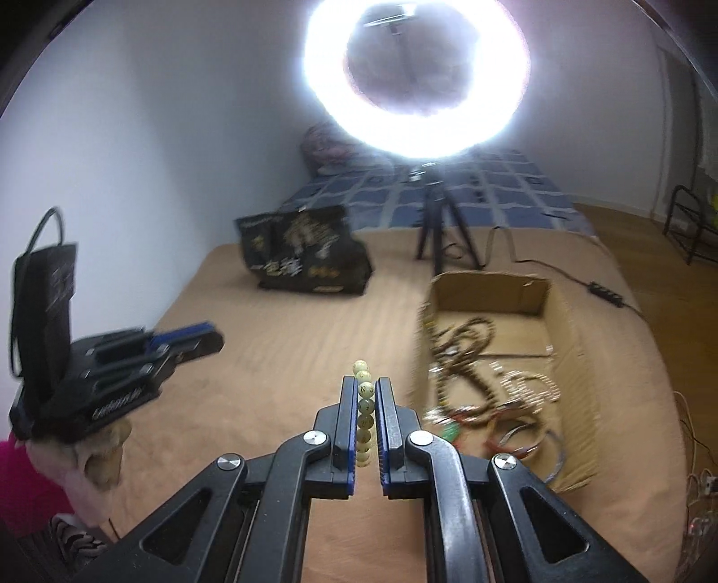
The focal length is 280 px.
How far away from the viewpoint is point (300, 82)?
0.939 meters

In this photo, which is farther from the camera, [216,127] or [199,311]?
[216,127]

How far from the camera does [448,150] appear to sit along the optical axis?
286mm

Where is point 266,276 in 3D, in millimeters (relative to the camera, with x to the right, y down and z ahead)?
(-177, -65, 492)

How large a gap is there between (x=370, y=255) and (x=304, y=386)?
294mm

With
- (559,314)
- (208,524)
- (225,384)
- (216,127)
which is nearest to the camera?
(208,524)

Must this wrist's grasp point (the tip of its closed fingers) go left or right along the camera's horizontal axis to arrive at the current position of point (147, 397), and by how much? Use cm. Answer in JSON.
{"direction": "left", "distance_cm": 11.4}

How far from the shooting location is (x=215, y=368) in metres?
0.386

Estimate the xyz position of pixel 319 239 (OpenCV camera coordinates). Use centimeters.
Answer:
(-6.4, -11.2, 41.5)

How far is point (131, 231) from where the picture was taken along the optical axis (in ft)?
1.455

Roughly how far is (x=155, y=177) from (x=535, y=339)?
826 millimetres

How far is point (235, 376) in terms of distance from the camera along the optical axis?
1.208 feet

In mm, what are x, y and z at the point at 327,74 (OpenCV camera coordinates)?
(-43, -305, 257)

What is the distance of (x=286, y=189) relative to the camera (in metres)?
1.008

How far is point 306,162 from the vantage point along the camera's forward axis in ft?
3.615

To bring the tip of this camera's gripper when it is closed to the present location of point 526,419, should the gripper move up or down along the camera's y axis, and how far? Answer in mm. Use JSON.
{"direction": "down", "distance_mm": 72}

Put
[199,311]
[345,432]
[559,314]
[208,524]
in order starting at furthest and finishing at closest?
[199,311], [559,314], [345,432], [208,524]

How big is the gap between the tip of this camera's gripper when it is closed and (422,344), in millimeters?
172

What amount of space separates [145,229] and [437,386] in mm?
677

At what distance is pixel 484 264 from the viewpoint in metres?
0.441

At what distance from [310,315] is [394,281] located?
14.9 cm

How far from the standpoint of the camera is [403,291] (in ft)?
1.428

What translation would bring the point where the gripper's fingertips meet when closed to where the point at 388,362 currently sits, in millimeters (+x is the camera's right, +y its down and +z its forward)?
(33, 27, 209)

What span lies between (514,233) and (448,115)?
0.336 m

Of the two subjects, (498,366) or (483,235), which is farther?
(483,235)

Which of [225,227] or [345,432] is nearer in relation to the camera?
[345,432]

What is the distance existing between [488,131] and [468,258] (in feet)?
0.834
